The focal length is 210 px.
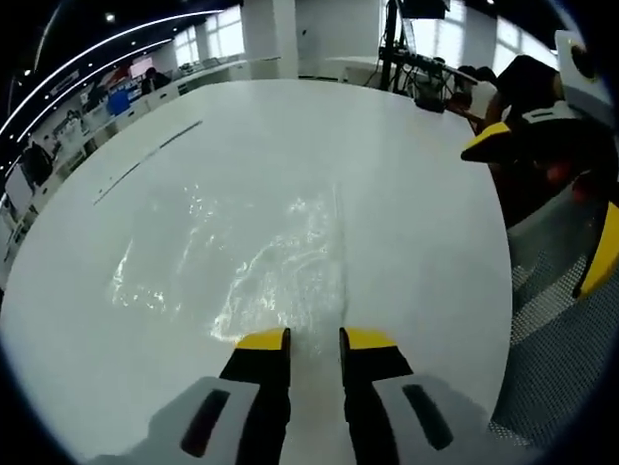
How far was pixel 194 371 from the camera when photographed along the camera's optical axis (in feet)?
0.349

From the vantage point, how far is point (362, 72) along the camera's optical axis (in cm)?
145.3

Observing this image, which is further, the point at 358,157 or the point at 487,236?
the point at 358,157

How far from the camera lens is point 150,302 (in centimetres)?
13.8

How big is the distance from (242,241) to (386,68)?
0.862 m

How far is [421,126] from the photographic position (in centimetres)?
35.9

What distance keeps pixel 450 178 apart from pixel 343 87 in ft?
1.757

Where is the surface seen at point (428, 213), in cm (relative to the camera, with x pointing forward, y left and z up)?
(19.5, -12.5, 2.0)

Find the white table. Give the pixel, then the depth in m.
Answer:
[416,190], 0.218 m

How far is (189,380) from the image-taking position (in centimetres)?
10.1

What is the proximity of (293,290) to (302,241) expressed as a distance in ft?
0.148

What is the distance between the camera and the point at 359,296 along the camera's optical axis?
5.66 inches

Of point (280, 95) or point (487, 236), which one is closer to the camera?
point (487, 236)

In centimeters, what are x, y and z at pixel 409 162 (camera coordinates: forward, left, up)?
(25.8, -13.9, 9.7)

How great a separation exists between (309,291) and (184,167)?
0.270m

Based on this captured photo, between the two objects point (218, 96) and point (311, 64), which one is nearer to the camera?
point (218, 96)

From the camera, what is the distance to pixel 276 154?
272 mm

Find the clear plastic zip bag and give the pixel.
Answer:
[257,260]

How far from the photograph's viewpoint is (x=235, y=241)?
7.04 inches
